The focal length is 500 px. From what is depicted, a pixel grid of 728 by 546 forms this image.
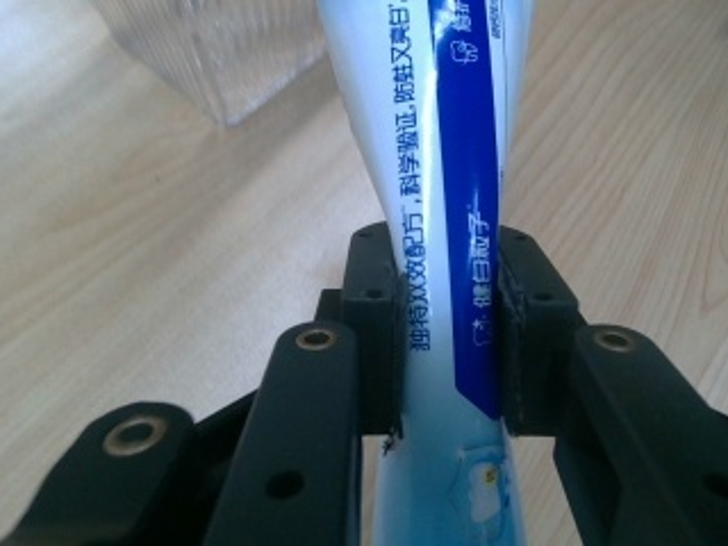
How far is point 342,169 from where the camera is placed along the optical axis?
0.220m

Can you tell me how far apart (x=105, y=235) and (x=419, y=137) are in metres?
0.161

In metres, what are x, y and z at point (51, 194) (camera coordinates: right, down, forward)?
(-0.125, -0.032, 0.210)

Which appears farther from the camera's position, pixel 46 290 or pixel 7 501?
pixel 46 290

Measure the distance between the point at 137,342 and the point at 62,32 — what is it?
0.156m

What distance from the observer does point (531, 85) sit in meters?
0.243

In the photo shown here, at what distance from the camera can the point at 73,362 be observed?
187 millimetres

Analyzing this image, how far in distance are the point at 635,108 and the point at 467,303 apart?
21.5 centimetres

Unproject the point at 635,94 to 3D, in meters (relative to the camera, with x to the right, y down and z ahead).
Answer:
(0.142, -0.094, 0.245)

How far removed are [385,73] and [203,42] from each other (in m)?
0.119

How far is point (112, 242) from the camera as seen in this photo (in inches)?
8.03

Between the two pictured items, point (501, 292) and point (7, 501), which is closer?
point (501, 292)

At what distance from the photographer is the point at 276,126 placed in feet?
0.745

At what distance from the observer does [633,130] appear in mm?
236

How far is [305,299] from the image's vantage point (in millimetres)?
199

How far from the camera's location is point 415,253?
0.298 ft

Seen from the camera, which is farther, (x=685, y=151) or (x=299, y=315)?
(x=685, y=151)
